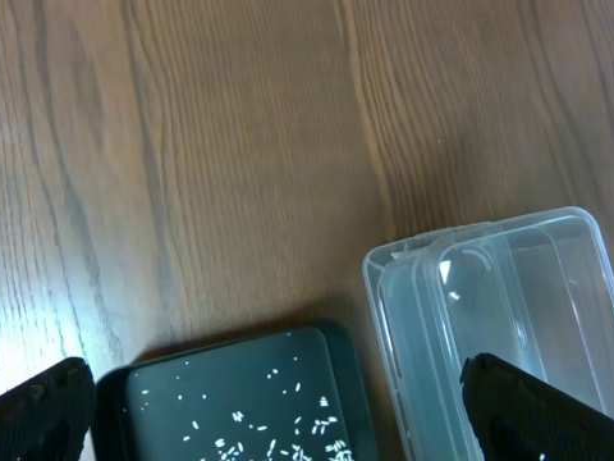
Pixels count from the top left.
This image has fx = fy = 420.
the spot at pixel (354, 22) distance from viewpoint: 39.8 cm
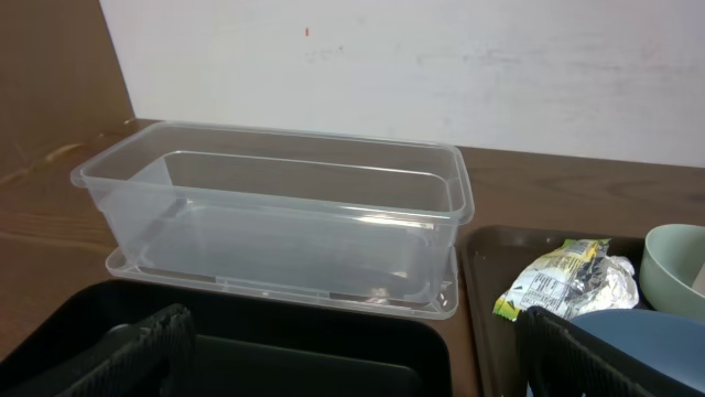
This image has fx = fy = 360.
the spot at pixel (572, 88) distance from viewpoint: 53.8 cm
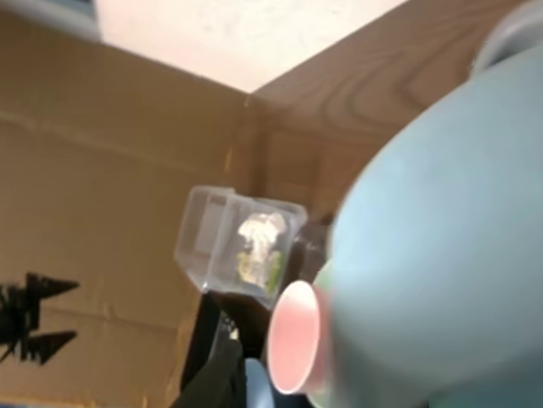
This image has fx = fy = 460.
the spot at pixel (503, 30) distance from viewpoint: 18.1 cm
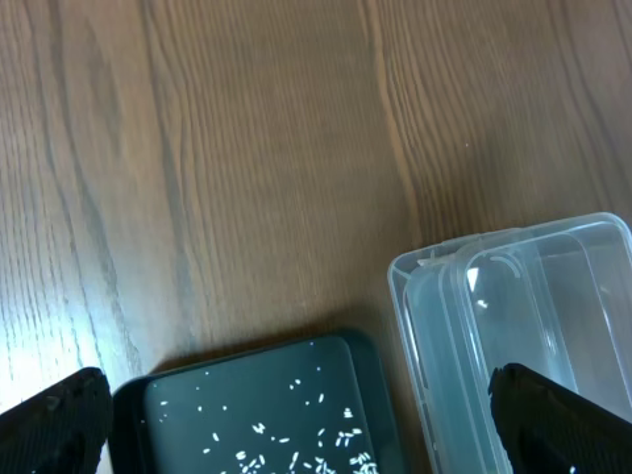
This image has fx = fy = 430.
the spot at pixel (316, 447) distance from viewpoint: 32.4 cm
